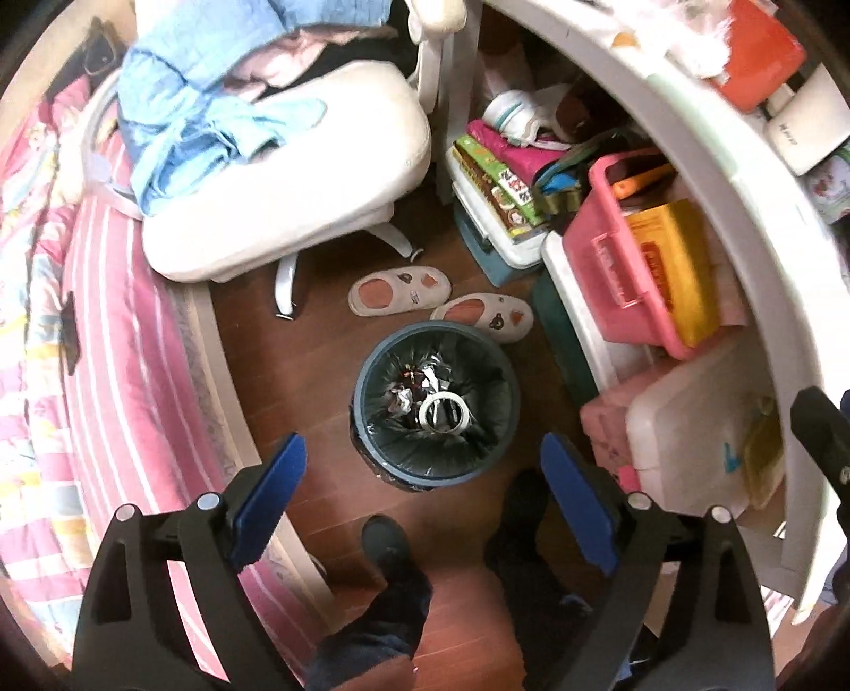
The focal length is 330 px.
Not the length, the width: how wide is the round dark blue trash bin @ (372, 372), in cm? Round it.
Looks like 29 cm.

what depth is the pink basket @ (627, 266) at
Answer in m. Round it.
I'd say 0.31 m.

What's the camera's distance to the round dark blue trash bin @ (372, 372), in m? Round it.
Depth: 0.55 m.

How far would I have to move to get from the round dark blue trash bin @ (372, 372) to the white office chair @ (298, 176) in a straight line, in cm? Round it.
Approximately 33 cm.

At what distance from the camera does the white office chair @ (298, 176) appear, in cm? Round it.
About 38 cm.

